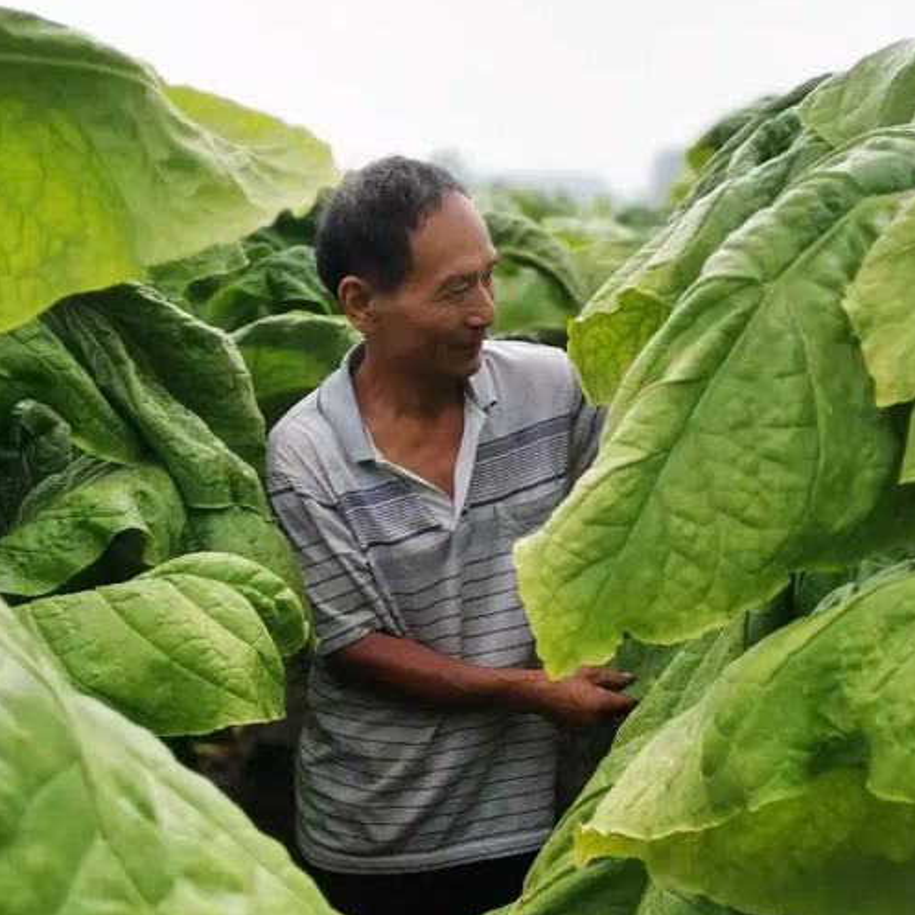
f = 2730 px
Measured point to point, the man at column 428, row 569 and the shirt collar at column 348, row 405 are 0.21 m apart.
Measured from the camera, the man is 3.22 m away.
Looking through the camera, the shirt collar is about 3.23 m away.
